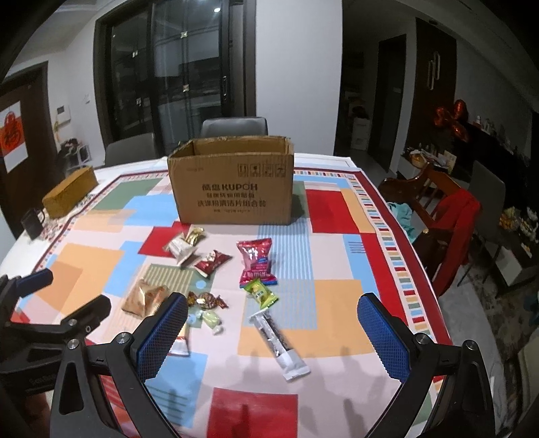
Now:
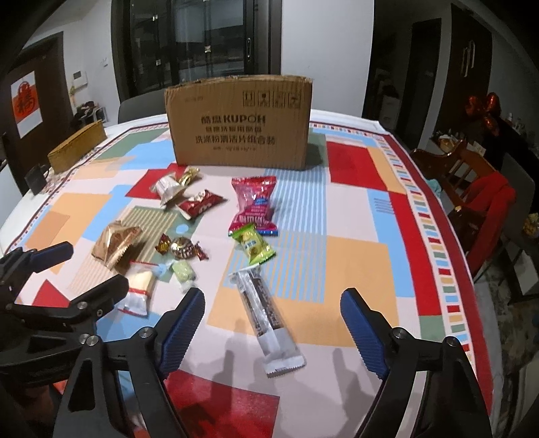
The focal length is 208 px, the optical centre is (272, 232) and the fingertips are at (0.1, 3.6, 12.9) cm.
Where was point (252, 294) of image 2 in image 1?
[268, 330]
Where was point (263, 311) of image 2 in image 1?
[277, 340]
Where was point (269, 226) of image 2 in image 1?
[270, 277]
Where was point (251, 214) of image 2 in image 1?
[256, 270]
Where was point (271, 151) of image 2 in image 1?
[262, 211]
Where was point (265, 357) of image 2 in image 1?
[283, 370]
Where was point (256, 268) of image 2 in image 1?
[266, 310]
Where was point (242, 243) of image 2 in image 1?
[253, 294]
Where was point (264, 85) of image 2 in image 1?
[255, 159]
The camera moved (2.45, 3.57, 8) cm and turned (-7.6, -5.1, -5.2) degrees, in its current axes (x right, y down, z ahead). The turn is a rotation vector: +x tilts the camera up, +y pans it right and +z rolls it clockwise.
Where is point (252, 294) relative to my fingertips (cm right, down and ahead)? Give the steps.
Match in image 1: (268, 330)
Lens distortion: small
Corrected for the turn = (268, 330) rotated by (7.6, 5.1, 5.2) degrees = (279, 298)
Disparity in x = 279 - 252 = 27 px
Pixels from centre = 279 - 272 = 7 px
Depth = (focal length × move right - pixels from centre × move ahead) / disparity = (208 × 2.45 - 7 × 8) / 27 = (509.6 - 56) / 27 = 453.6 / 27 = 16.8 cm
Right of the camera ≈ -1.7 cm
Down from the camera ≈ 5.3 cm
Offset = (right, down, depth) - fingertips = (-1.7, 5.3, 16.8) - (0.1, 3.6, 12.9) = (-1.8, 1.7, 3.9) cm
Between the fingers? no
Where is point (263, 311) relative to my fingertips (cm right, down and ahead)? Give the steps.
Match in image 1: (277, 340)
Lens distortion: large, but it has little effect on this depth
Corrected for the turn = (277, 340) rotated by (7.6, 5.1, 5.2) degrees = (287, 308)
Disparity in x = 287 - 263 = 24 px
Pixels from centre = 287 - 272 = 15 px
Depth = (focal length × move right - pixels from centre × move ahead) / disparity = (208 × 2.45 - 15 × 8) / 24 = (509.6 - 120) / 24 = 389.6 / 24 = 16.2 cm
Right of the camera ≈ -0.8 cm
Down from the camera ≈ 6.5 cm
Offset = (right, down, depth) - fingertips = (-0.8, 6.5, 16.2) - (0.1, 3.6, 12.9) = (-0.9, 2.9, 3.3) cm
Between the fingers? no
